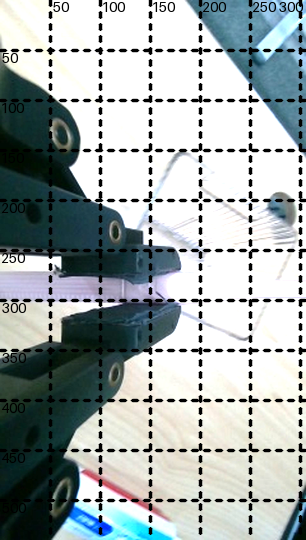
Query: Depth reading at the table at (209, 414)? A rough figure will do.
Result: 31 cm.
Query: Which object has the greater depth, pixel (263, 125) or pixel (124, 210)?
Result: Pixel (263, 125).
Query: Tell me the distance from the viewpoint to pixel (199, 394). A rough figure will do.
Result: 30 cm.
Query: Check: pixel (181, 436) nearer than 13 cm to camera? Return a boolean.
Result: False
